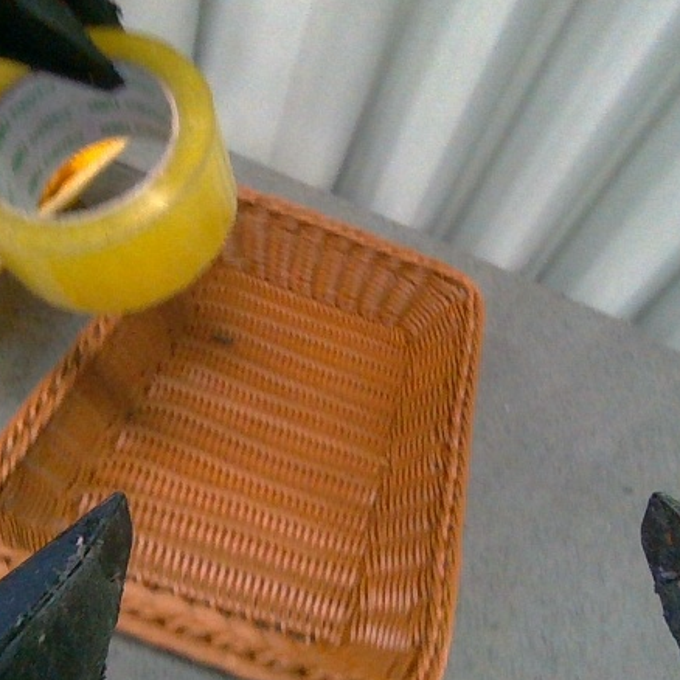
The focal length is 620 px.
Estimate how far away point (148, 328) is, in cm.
40.3
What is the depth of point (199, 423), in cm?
39.7
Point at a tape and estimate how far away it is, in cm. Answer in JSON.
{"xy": [126, 253], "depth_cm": 22.5}
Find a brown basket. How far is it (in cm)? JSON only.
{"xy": [278, 416], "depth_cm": 42.0}
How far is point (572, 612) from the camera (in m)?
0.40
